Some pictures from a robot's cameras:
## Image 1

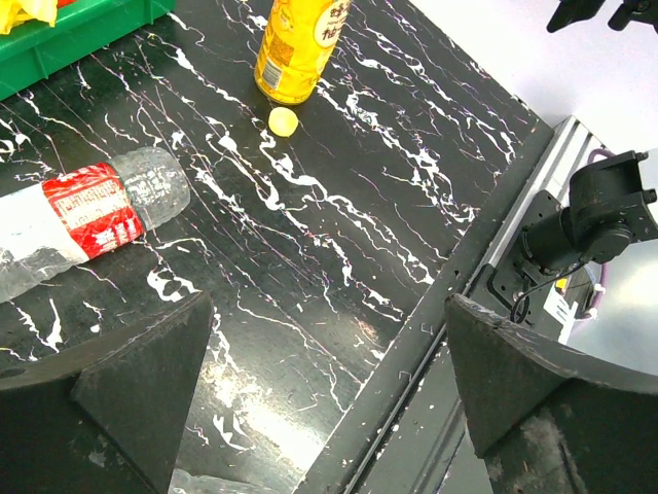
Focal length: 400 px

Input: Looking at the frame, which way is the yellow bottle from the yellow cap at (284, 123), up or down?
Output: up
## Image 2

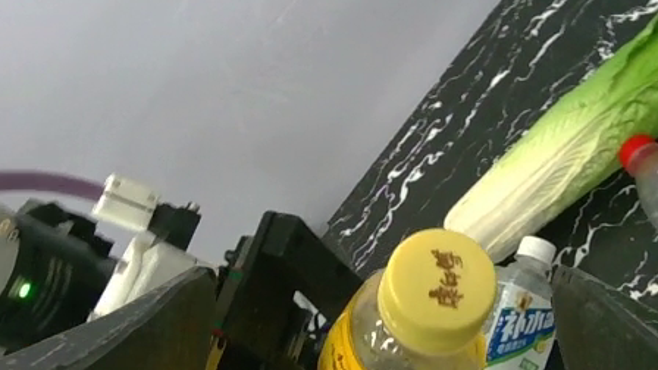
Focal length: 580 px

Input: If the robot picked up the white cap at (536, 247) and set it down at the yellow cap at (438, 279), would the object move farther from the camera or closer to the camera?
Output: closer
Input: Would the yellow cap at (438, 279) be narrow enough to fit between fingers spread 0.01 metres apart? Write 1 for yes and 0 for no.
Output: 0
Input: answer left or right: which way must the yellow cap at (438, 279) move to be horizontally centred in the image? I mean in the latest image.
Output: left
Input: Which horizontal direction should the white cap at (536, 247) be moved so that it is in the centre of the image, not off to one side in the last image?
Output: left
